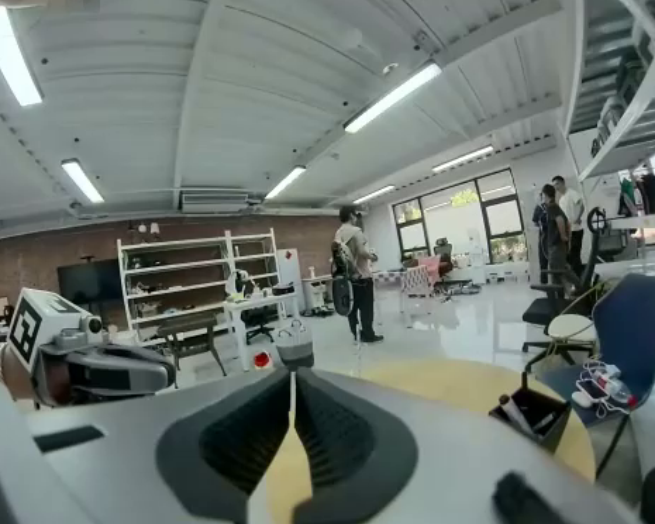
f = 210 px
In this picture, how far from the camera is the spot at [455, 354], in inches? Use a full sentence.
The distance between the lens and the spot at [455, 354] is 81.1in.
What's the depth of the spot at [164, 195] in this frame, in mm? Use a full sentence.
The camera sees the spot at [164, 195] at a depth of 3364mm.
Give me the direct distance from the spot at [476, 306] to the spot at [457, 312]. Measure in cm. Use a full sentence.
The spot at [457, 312] lies at a distance from the spot at [476, 306] of about 42.7cm.
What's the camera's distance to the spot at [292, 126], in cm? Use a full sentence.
The distance between the lens and the spot at [292, 126] is 262.7cm.
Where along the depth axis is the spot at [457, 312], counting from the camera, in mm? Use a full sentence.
From the lens, the spot at [457, 312] is about 3343mm away.
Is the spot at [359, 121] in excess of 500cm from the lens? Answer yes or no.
No
